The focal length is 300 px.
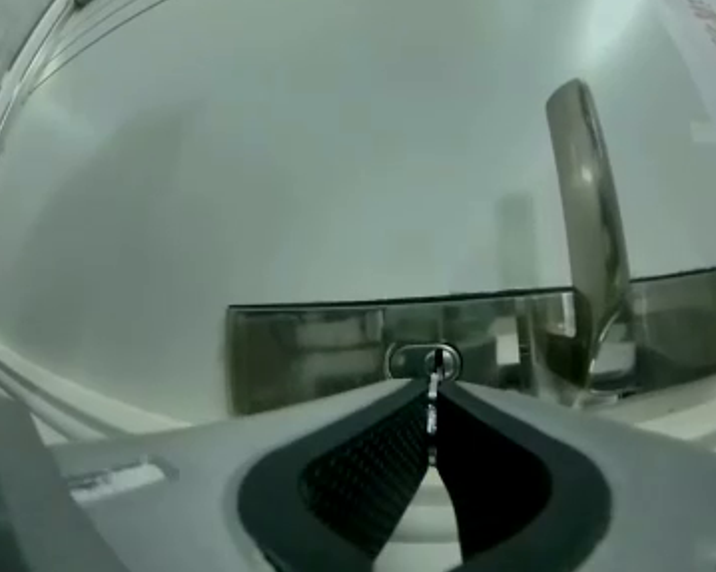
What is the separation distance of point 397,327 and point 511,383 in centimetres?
6.8

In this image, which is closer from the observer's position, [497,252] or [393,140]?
[497,252]

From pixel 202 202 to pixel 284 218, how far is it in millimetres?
79

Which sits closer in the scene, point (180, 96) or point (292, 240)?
point (292, 240)

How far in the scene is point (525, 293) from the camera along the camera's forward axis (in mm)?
146

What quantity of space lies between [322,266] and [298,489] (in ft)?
0.47

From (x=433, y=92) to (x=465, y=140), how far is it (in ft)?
0.15

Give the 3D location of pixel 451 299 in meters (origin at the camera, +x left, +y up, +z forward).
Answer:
(-0.051, -0.009, 0.160)

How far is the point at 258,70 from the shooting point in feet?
0.74

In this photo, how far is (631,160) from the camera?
0.13 m

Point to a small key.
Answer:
[435, 391]

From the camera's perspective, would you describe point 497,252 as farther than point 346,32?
No

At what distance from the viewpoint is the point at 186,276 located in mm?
222

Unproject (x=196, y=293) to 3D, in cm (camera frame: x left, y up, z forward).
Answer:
(11.7, -0.8, 21.7)

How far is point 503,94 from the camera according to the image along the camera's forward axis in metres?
0.16

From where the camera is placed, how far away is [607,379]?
0.09 m

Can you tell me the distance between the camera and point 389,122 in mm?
182

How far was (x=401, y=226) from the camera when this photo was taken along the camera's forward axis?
0.17m
